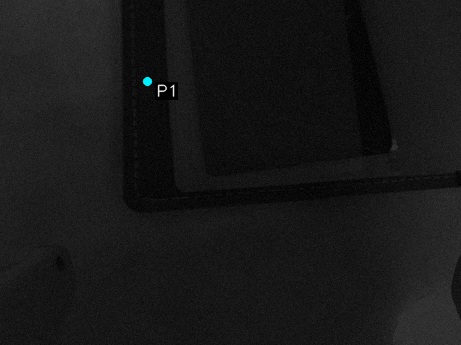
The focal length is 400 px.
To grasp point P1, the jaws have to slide left.
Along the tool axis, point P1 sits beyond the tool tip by 0.037 m.
